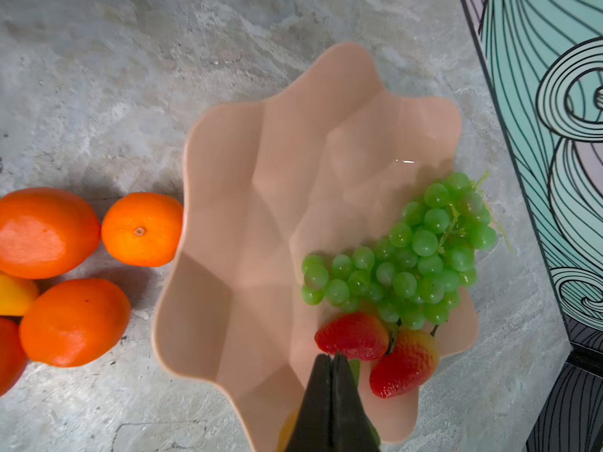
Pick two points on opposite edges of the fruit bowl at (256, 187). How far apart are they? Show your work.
Actual span: about 19.8 cm
Edges: (178, 375), (374, 67)
Span in pixels = sqrt((374 - 178)^2 + (375 - 67)^2) = 365 px
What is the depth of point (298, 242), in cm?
20.9
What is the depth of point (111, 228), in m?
0.136
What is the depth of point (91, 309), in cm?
13.1
